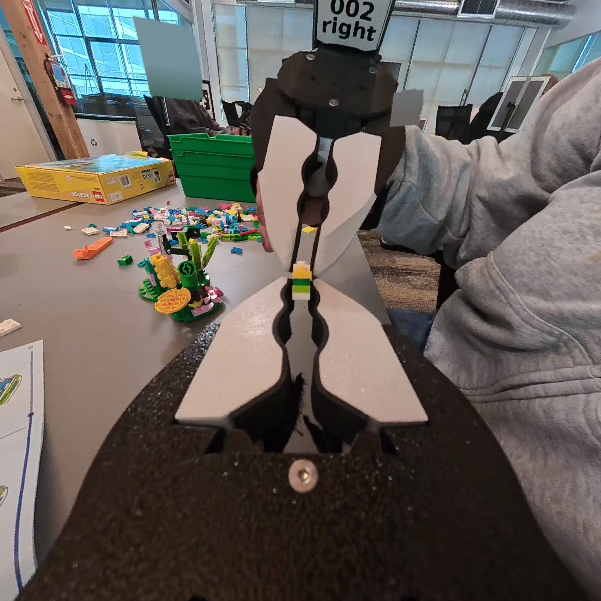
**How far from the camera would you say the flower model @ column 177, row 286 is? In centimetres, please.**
~25.4 centimeters

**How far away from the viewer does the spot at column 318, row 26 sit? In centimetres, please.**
~15.1 centimeters

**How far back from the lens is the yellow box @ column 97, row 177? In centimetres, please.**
~50.8 centimeters

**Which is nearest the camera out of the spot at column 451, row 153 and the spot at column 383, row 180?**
the spot at column 383, row 180

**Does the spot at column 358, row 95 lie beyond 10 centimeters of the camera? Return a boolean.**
true

